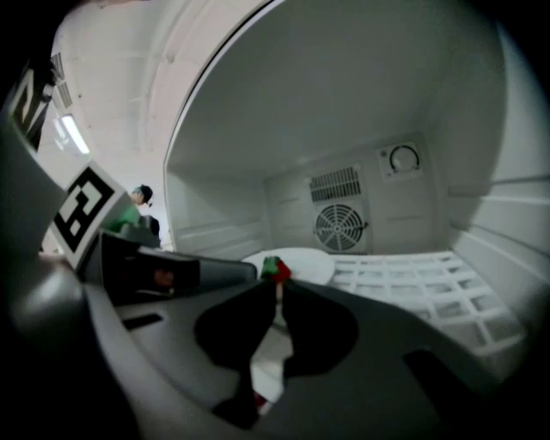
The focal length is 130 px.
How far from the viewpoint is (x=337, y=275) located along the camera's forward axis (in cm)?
14.3

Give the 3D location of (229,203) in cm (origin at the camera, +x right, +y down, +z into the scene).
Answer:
(-9.5, -2.7, 24.7)

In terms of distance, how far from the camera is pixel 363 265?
14.7 cm

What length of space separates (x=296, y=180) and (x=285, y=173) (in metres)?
0.032

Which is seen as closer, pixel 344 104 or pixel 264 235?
pixel 344 104

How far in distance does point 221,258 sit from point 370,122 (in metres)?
0.308

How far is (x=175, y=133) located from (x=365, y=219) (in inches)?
11.05

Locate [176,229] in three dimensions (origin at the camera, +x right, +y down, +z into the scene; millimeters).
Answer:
(-158, 19, 171)

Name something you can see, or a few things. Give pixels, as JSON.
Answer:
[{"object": "plate", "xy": [301, 262]}, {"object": "red strawberry", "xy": [277, 269]}]

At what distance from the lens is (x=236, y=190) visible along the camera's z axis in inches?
10.22

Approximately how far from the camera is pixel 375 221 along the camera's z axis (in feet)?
0.577

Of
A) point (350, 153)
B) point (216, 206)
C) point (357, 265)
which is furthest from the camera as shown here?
point (216, 206)

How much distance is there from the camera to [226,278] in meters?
0.096

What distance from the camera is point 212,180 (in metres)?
0.221

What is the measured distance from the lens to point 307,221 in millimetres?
252

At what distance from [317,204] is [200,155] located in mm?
209

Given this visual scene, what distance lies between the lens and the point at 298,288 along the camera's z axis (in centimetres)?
8.4

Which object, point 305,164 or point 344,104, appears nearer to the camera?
point 344,104
